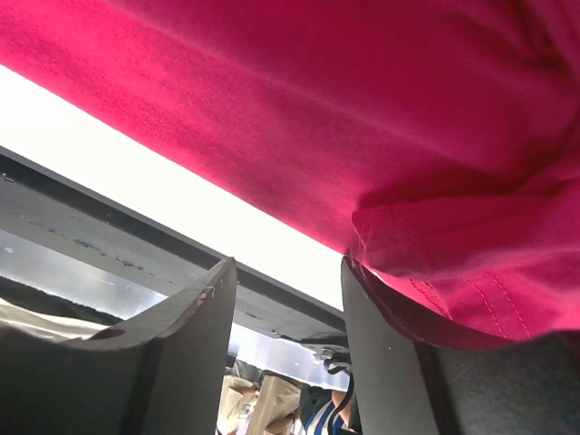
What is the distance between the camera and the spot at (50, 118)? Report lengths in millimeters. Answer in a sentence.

Seen from the camera, the spot at (50, 118) lies at a depth of 134 mm.

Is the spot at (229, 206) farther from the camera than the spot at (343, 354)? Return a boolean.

false

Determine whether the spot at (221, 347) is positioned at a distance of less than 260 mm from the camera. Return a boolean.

true

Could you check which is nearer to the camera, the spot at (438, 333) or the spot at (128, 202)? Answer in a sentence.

Between the spot at (128, 202) and the spot at (438, 333), the nearer to the camera turns out to be the spot at (438, 333).

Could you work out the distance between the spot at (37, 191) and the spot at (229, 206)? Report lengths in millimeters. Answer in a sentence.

As the crow flies, the spot at (37, 191) to the spot at (229, 206) is 122 mm.

